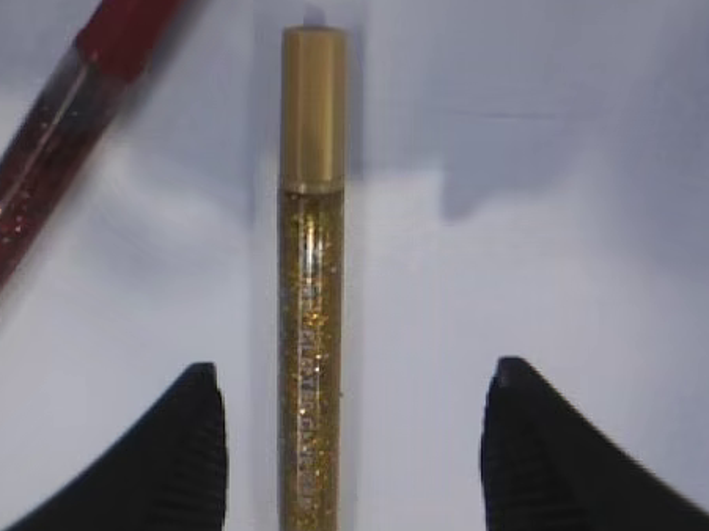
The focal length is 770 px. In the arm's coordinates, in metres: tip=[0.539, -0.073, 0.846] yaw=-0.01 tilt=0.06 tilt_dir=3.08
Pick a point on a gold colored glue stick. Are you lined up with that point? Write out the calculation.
Gold colored glue stick: pixel (313, 132)
Going straight down, the gripper lands at: (360, 233)
Offset right in the picture ≈ -0.009 m
Offset up in the picture ≈ 0.026 m
Picture right, in the arm's axes = (cos(yaw), sin(yaw)) = (cos(-0.01), sin(-0.01)) = (1.000, -0.010)
Picture up, in the arm's axes = (-sin(yaw), cos(yaw)) = (0.010, 1.000)
Move = offset right × picture right + offset up × picture up = -0.009 × (1.000, -0.010) + 0.026 × (0.010, 1.000) = (-0.009, 0.026) m
Target = tip + move = (0.539, -0.073) + (-0.009, 0.026) = (0.530, -0.047) m
Length of the move = √((-0.009)² + 0.026²) = 0.028 m
Lined up (within 0.02 m)? 0.028 ≥ 0.02, so no
